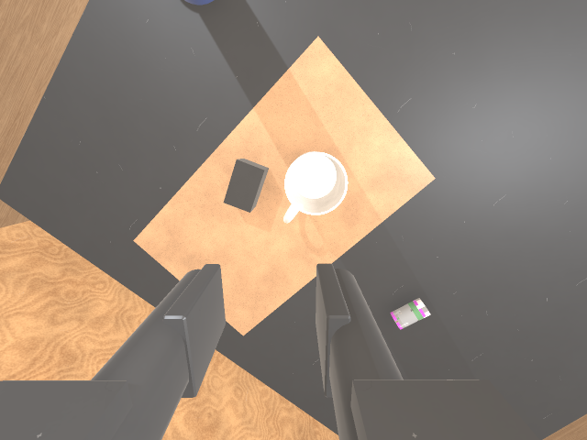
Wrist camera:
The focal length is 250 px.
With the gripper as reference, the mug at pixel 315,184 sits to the right.
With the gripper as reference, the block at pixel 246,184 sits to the left.
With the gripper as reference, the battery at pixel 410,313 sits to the right.
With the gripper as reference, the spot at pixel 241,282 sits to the left.
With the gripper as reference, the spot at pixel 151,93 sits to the left.
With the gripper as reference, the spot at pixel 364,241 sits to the right.
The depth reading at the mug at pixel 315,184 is 42.3 centimetres.
